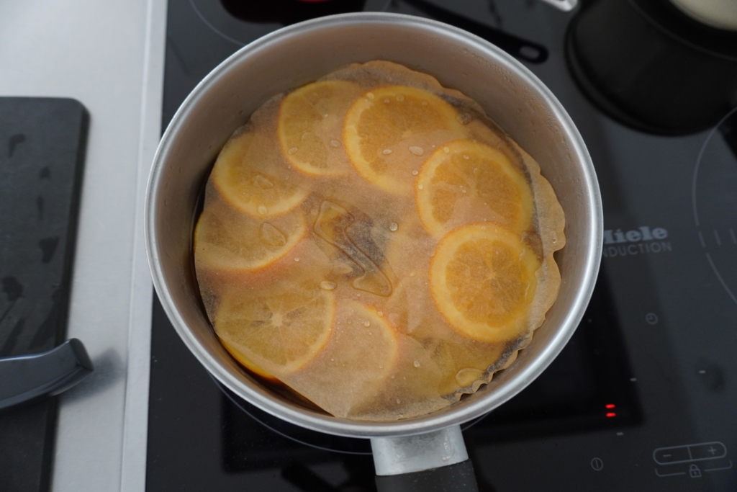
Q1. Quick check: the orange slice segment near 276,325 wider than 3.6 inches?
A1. no

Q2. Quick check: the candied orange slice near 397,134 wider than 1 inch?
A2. yes

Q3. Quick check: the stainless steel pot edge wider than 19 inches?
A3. no

